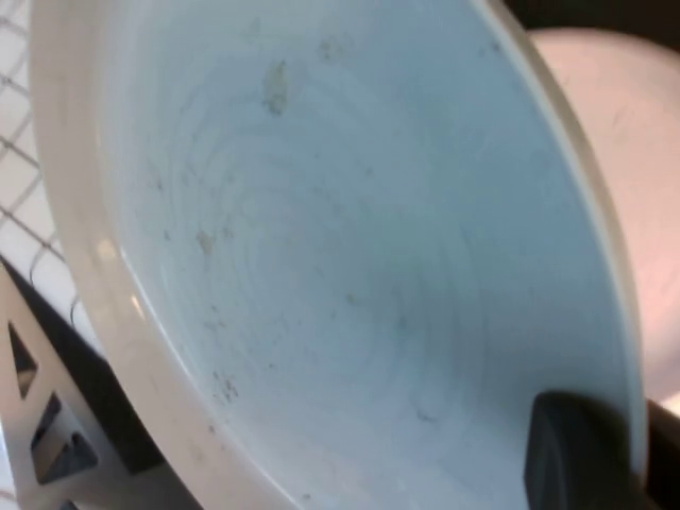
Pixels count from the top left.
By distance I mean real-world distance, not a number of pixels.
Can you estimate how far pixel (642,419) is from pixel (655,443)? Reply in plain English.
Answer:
About 4 millimetres apart.
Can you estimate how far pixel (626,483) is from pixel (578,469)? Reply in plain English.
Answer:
About 6 millimetres apart.
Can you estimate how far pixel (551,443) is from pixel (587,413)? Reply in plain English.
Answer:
About 8 millimetres apart.
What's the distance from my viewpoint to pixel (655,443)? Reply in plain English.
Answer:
I'd say 96 millimetres.
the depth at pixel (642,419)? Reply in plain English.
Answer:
The camera is 99 millimetres from pixel (642,419).
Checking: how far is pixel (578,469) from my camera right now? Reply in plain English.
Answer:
87 millimetres, roughly.
